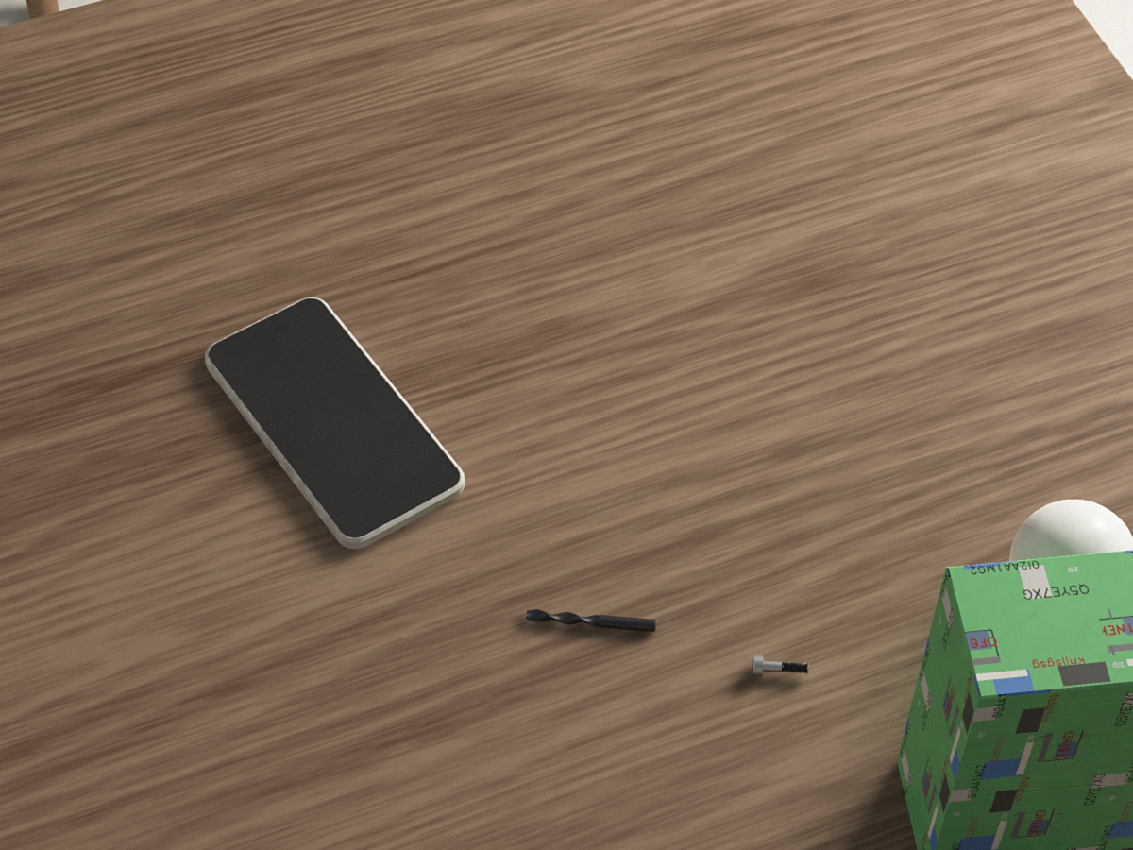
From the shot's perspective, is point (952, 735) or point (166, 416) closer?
point (952, 735)

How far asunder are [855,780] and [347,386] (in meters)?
0.315

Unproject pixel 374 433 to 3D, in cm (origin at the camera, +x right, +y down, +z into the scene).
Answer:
(-9.2, 0.4, 118.4)

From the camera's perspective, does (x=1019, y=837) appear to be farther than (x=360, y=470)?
No

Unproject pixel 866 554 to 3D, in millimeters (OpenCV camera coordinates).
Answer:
(141, 61, 1156)

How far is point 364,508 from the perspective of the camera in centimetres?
115.8

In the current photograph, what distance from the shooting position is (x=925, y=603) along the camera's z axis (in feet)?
3.743

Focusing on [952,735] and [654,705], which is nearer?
[952,735]

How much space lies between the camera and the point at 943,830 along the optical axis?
3.333 feet

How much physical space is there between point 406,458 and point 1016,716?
35.3cm

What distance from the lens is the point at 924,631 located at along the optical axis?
1.132 meters

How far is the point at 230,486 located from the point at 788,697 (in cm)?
28.4

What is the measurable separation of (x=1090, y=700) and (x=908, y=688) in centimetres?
17.9

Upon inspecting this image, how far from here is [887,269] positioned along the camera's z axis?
1.262 metres

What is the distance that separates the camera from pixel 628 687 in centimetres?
111.1

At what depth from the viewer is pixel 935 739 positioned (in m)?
1.011

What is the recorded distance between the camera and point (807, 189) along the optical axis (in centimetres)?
129.4
